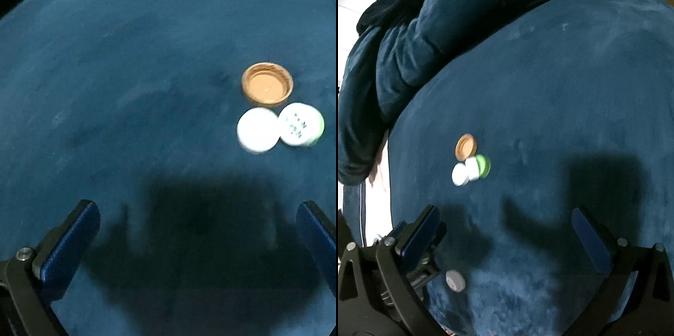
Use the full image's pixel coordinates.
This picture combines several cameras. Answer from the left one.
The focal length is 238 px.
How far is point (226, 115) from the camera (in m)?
0.181
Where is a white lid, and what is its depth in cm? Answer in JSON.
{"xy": [257, 130], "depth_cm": 16.3}
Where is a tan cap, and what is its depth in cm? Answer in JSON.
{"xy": [266, 85], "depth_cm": 18.2}
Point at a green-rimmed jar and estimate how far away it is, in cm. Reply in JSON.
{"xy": [301, 124], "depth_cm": 15.5}
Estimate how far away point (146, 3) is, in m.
0.241
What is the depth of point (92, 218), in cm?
10.0
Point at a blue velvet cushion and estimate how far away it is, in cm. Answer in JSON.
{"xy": [163, 40], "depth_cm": 21.5}
